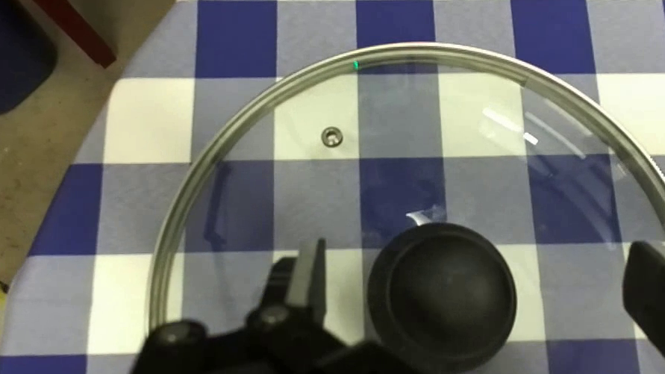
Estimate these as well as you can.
Tell me the distance from the camera to point 416,341. Reply in plain English.
7.5 inches or so.
Tell me the distance from the camera to point 293,121. Reply in plain English.
10.5 inches from the camera.
Q: distance between point 513,212 and point 207,294? Reply in plain English.
Straight line: 5.7 inches.
What's the length of the vector from point 416,341 to point 428,185? Reply in plain English.
I'd say 3.4 inches.
Give me the range from the camera to point 513,212. Reply in plain English.
It's 9.9 inches away.
Distance between point 379,48 and point 588,248 please
Reply in plain English.
They're about 5.4 inches apart.
